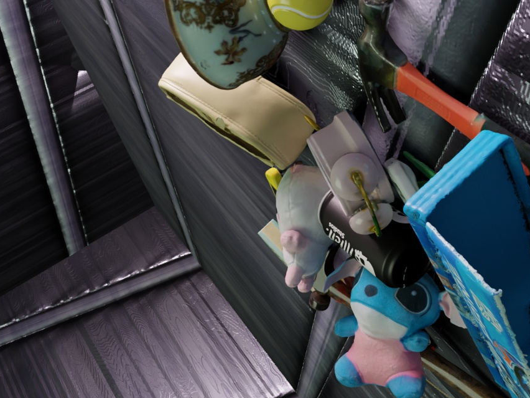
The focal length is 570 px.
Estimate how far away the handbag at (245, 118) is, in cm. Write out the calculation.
Opposite edges: (171, 62), (305, 147)
True size ~ 22.5 cm
Size in the image = sqrt((305 - 171)**2 + (147 - 62)**2) = 159 px
Depth = focal length * true size / size in the image = 570 * 22.5 / 159 = 80.7 cm
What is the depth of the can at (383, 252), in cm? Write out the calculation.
Opposite edges: (325, 196), (423, 275)
True size ~ 15.5 cm
Size in the image = sqrt((423 - 325)**2 + (275 - 196)**2) = 126 px
Depth = focal length * true size / size in the image = 570 * 15.5 / 126 = 70.1 cm
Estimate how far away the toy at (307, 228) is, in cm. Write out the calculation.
Opposite edges: (300, 164), (308, 291)
True size ~ 18.0 cm
Size in the image = sqrt((308 - 300)**2 + (291 - 164)**2) = 127 px
Depth = focal length * true size / size in the image = 570 * 18.0 / 127 = 80.8 cm
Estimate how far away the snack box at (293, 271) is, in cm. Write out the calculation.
Opposite edges: (272, 219), (311, 290)
True size ~ 15.0 cm
Size in the image = sqrt((311 - 272)**2 + (290 - 219)**2) = 81 px
Depth = focal length * true size / size in the image = 570 * 15.0 / 81 = 105.6 cm
